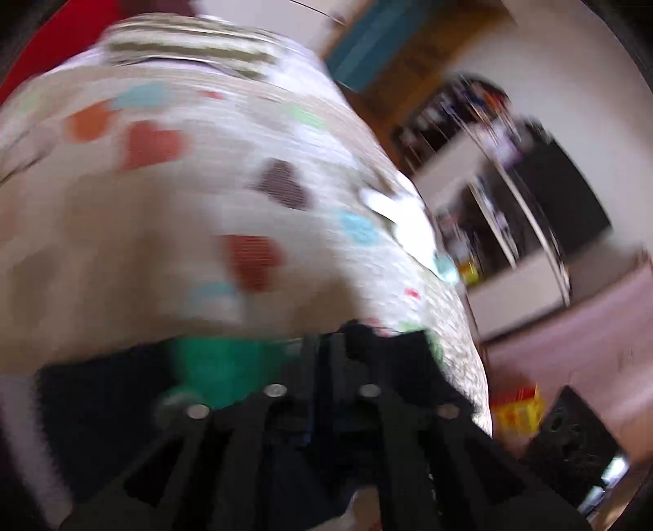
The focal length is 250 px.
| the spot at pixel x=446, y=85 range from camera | 59.7 inches. |
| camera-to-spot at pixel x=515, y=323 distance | 42.2 inches. |
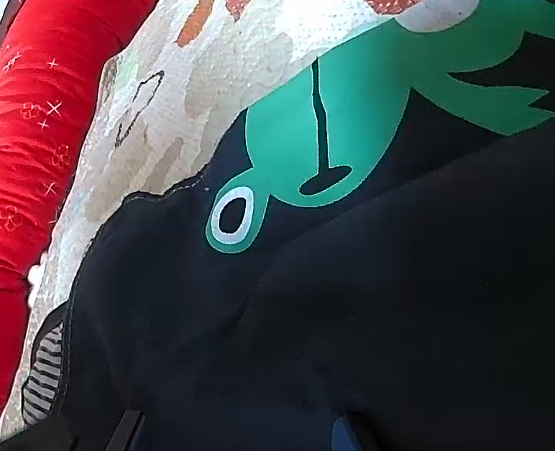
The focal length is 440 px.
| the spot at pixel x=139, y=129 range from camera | 16.2 inches. |
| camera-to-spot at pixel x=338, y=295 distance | 4.4 inches. |
